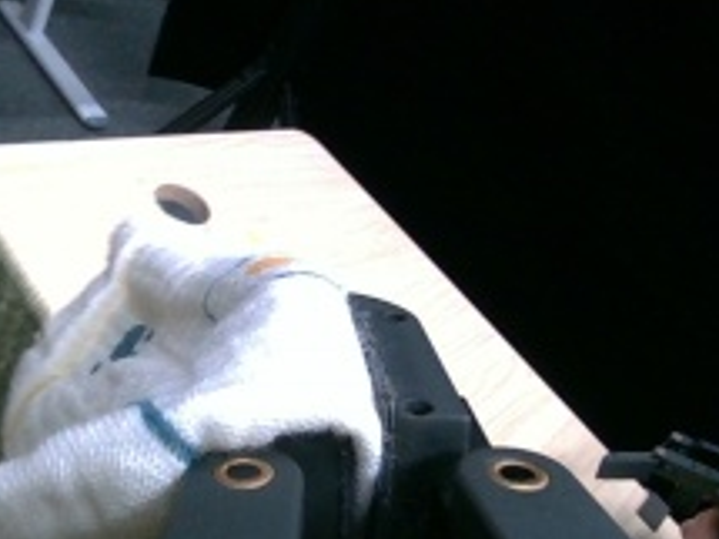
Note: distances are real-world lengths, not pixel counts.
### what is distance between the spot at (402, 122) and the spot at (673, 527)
around 49.0 inches

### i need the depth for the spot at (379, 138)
around 70.9 inches

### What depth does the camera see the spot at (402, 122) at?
around 68.9 inches

